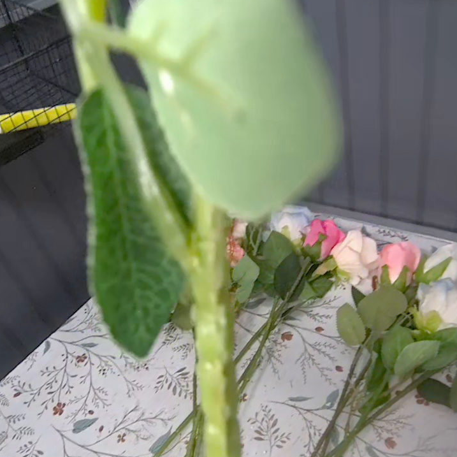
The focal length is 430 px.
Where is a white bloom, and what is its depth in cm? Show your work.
Location: (445, 304)
Endpoints: (445, 327), (450, 281)
Size in pixels = sqrt((450 - 445)^2 + (327 - 281)^2) = 46 px
Real size: about 4.5 cm
Distance from the camera = focal length * real size / size in pixels = 430 * 4.5 / 46 = 42.1 cm
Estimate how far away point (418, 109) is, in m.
0.557
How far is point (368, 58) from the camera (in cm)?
55.7
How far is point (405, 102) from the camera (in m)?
0.563
